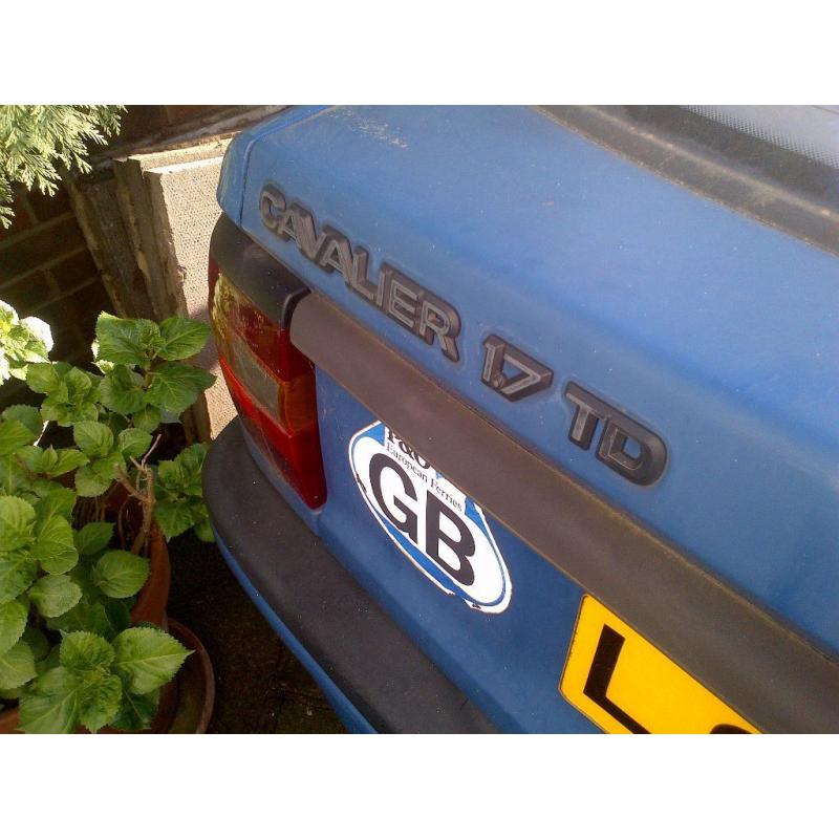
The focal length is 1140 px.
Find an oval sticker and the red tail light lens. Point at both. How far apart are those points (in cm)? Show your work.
Oval sticker: at (429, 519), depth ≈ 96.7 cm
Red tail light lens: at (269, 387), depth ≈ 106.2 cm
Offset across the image ≈ 18.8 cm
Depth offset = 106.2 − 96.7 = 9.5 cm
Distance = √(offset across the image² + depth offset²) = √(18.8² + 9.5²) = 21.1 cm
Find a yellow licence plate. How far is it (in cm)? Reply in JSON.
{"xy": [637, 683], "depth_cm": 85.9}
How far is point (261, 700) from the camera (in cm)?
142.6
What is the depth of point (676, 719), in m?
0.851
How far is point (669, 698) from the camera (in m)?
0.846
